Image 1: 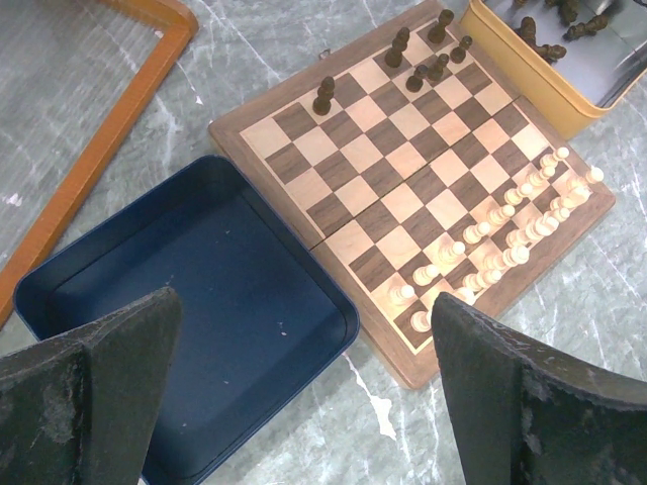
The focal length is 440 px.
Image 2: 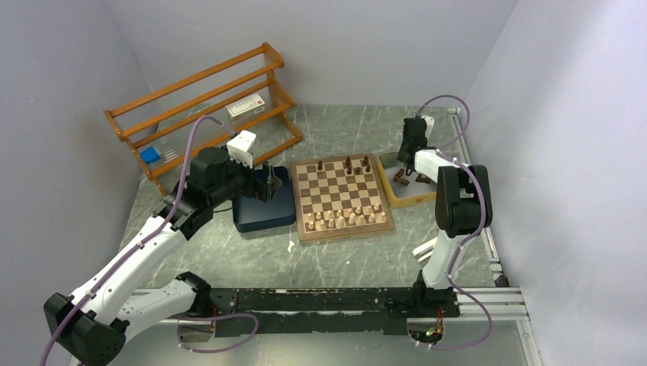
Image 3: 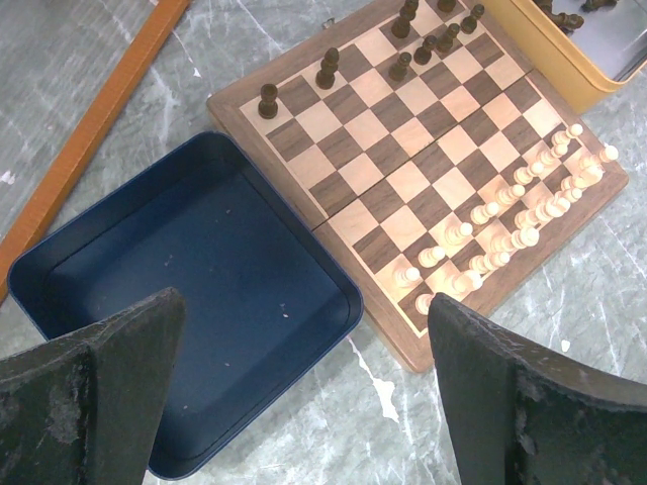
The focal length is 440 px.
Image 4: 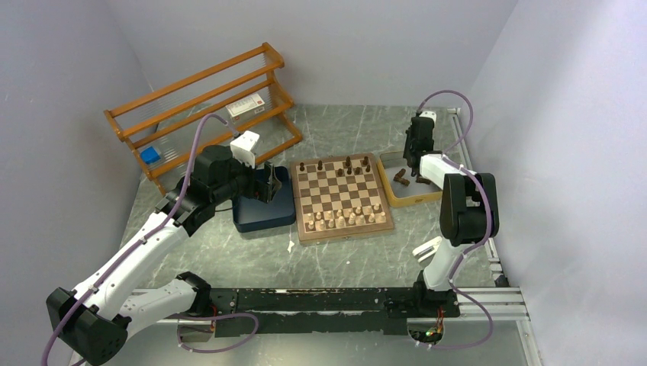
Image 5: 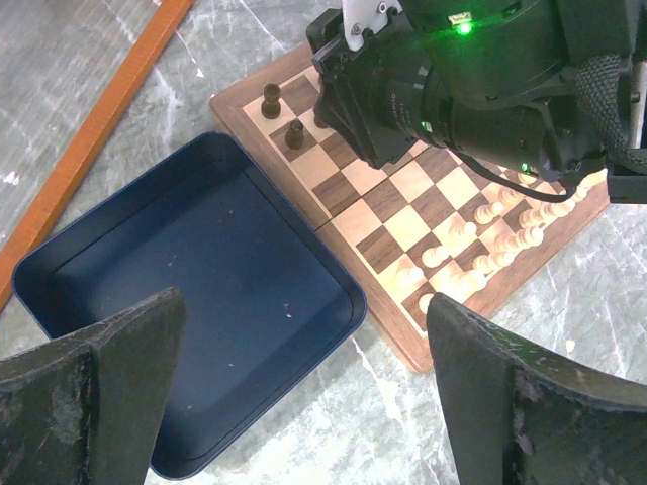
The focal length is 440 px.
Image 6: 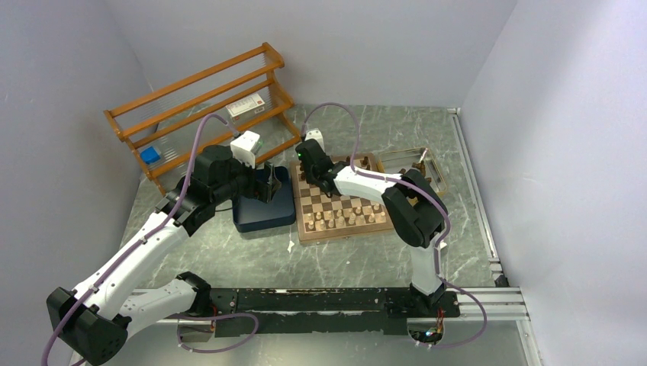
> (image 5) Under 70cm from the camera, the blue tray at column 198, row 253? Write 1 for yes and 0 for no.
1
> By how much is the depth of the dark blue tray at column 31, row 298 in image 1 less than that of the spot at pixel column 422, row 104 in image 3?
8.6cm.
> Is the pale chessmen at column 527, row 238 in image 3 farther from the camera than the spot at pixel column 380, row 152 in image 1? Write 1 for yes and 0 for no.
0
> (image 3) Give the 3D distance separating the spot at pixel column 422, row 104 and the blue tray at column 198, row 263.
Roughly 24.4cm.
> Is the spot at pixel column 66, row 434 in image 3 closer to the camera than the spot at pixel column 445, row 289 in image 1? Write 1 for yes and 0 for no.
1
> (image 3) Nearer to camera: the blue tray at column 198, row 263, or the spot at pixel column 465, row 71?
The blue tray at column 198, row 263.
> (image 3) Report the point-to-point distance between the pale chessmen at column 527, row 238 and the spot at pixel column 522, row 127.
Roughly 13.1cm.
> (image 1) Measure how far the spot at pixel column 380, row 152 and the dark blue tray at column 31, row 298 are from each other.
Roughly 30.6cm.
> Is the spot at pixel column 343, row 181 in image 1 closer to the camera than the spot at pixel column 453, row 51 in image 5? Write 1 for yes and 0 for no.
0
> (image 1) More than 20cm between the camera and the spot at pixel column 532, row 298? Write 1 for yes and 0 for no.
1
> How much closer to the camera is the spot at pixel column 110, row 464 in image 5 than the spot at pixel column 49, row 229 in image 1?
24.2cm.
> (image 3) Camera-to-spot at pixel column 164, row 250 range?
Roughly 35.7cm.
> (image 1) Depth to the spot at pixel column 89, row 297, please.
Roughly 35.1cm.
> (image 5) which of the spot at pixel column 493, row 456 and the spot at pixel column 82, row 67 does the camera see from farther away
The spot at pixel column 82, row 67.
